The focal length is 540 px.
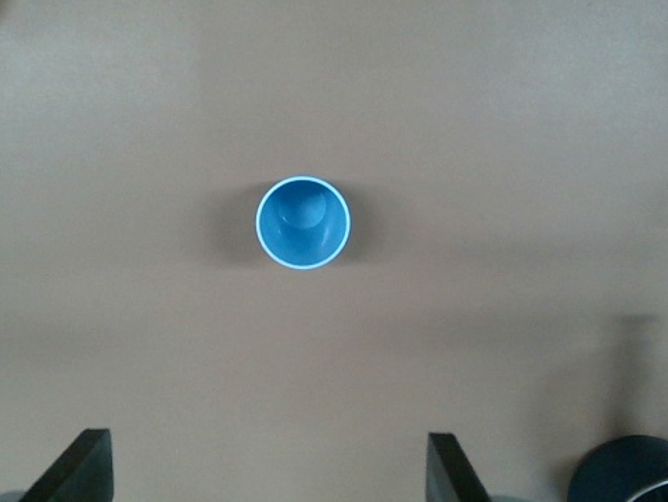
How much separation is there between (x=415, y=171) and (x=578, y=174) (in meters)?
0.170

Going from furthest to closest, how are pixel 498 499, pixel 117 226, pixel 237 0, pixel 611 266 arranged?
pixel 498 499
pixel 611 266
pixel 117 226
pixel 237 0

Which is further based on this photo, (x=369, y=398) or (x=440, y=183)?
(x=369, y=398)

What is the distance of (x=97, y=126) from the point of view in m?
0.519

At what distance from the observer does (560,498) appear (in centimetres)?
65.0

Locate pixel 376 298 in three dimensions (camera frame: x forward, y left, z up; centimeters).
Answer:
(57.8, -4.5, -5.1)

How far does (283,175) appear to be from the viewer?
0.542 m

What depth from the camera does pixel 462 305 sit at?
586mm

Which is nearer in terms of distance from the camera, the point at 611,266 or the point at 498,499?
the point at 611,266

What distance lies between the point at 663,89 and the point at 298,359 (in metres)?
0.465

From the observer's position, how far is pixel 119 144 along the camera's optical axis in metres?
0.525

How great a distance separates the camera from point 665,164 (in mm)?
565

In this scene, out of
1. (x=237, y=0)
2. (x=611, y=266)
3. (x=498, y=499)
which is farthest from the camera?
(x=498, y=499)

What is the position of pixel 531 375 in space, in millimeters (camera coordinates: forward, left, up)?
(610, -221, -139)

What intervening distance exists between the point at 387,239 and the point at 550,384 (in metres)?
0.255

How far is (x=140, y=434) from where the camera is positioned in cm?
59.8

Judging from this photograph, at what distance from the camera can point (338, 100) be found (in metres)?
0.529

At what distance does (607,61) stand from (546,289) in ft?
0.777

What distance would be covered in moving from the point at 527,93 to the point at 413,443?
0.399 meters

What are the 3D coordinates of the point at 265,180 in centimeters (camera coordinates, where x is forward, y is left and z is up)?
(54.2, 7.0, 7.1)

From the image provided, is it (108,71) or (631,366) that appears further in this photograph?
(631,366)

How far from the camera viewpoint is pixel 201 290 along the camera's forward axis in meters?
0.564

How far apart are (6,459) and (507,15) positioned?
72.1cm
